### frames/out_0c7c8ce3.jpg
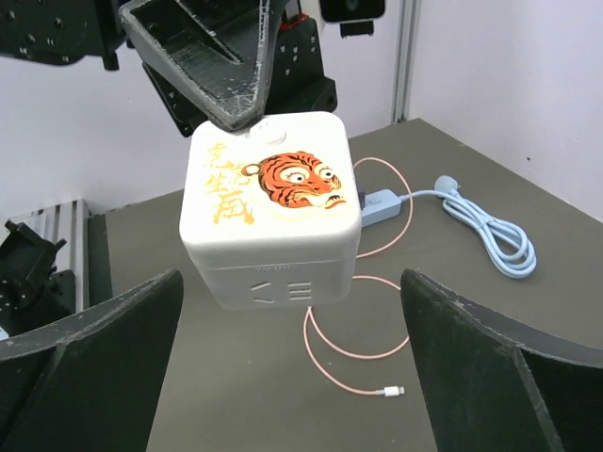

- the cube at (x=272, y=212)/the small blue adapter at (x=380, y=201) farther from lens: the small blue adapter
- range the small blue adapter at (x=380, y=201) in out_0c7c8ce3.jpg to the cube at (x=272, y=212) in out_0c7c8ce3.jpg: 497 mm
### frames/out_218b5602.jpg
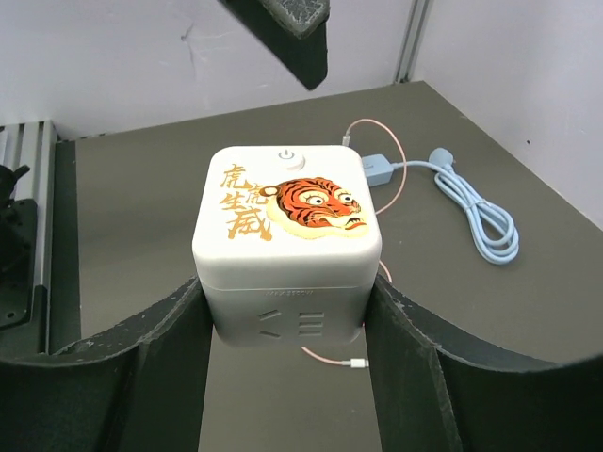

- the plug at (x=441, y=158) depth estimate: 588 mm
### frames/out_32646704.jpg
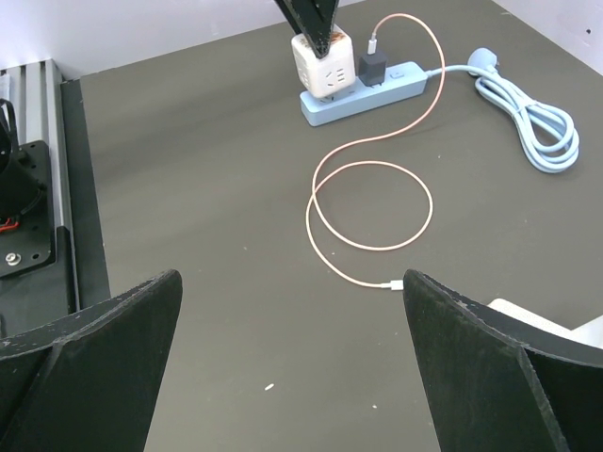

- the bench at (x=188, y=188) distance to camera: 440 mm
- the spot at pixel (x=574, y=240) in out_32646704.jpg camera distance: 381 mm
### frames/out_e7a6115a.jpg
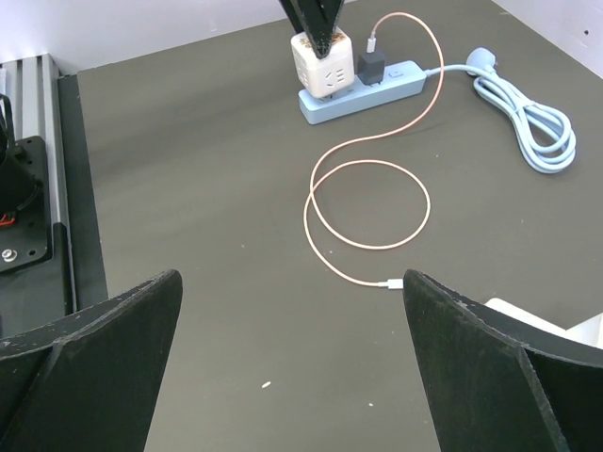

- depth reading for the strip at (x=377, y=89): 481 mm
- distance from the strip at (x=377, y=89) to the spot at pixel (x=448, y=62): 159 mm
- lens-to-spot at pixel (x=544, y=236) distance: 388 mm
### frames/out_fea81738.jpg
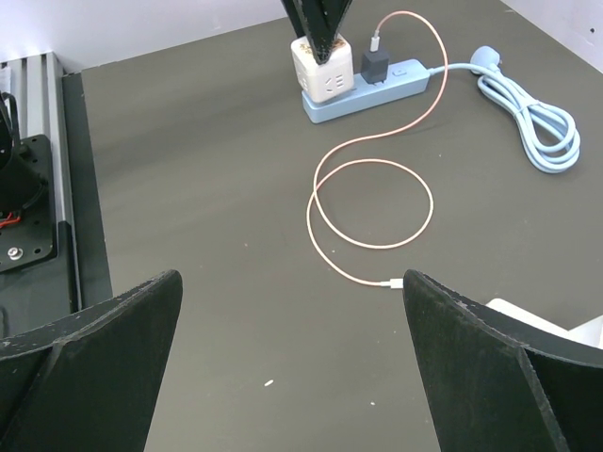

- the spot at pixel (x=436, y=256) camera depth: 379 mm
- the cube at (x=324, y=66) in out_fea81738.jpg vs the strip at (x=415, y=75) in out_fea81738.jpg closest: the cube
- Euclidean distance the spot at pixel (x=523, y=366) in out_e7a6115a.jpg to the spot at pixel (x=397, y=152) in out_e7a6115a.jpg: 413 mm
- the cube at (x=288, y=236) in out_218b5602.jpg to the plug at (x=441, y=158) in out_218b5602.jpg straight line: 546 mm
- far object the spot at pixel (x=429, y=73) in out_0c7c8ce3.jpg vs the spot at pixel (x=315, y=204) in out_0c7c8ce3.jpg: the spot at pixel (x=429, y=73) in out_0c7c8ce3.jpg
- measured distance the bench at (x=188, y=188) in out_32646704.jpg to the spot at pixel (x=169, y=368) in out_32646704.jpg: 207 mm
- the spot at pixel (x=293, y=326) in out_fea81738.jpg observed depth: 347 mm
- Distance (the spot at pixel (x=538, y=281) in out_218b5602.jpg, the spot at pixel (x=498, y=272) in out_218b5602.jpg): 50 mm
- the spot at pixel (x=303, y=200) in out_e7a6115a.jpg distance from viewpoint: 422 mm
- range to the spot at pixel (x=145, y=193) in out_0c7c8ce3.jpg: 763 mm
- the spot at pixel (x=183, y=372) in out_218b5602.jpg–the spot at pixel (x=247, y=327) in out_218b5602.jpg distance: 27 mm
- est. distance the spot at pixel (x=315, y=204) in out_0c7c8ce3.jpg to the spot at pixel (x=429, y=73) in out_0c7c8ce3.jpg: 800 mm
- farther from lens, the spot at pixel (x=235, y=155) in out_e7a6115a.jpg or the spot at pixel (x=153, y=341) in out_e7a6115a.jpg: the spot at pixel (x=235, y=155) in out_e7a6115a.jpg
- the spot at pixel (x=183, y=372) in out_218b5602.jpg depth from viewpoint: 102 mm
